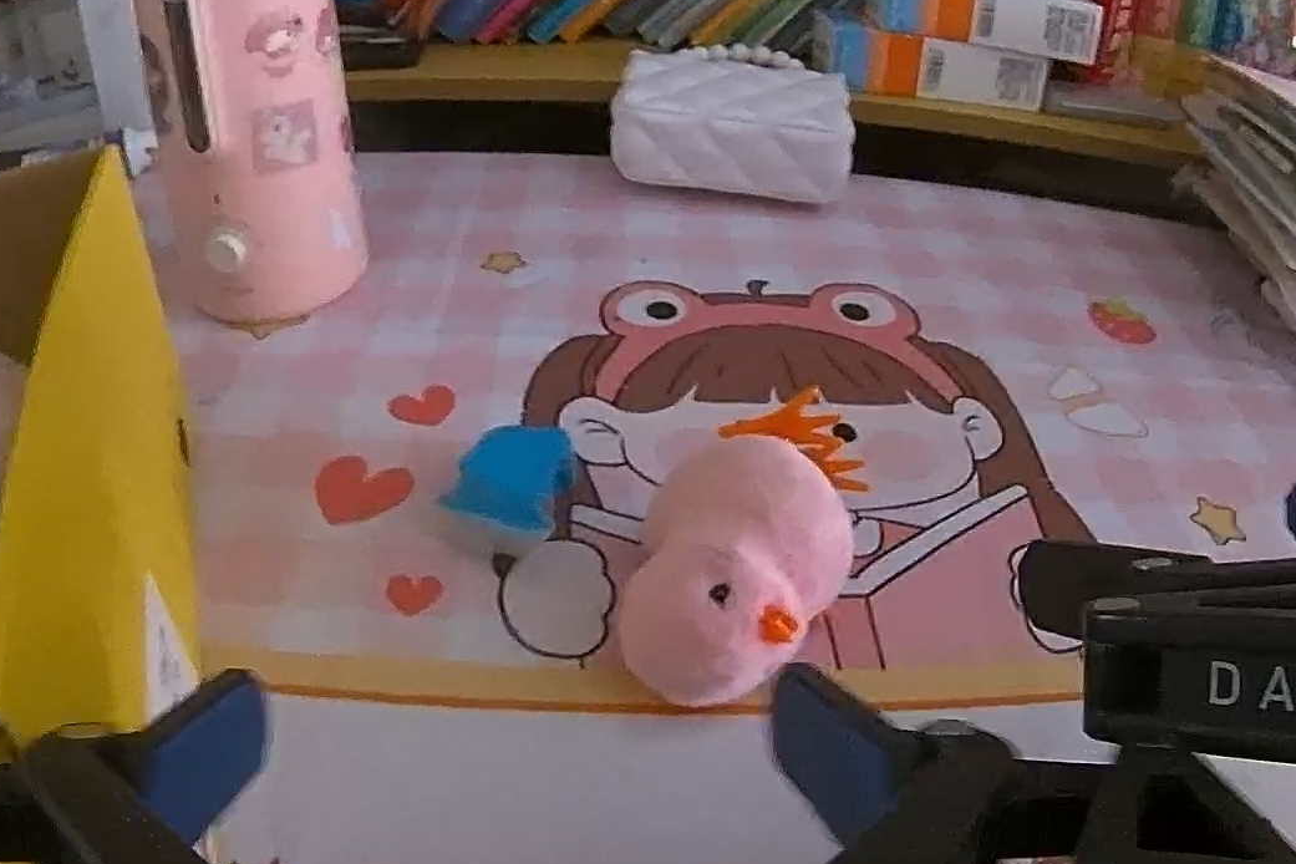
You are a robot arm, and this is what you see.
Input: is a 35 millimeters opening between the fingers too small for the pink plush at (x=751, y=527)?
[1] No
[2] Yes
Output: [2] Yes
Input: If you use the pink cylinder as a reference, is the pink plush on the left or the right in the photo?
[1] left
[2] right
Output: [2] right
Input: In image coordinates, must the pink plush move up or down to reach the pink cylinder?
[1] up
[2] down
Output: [1] up
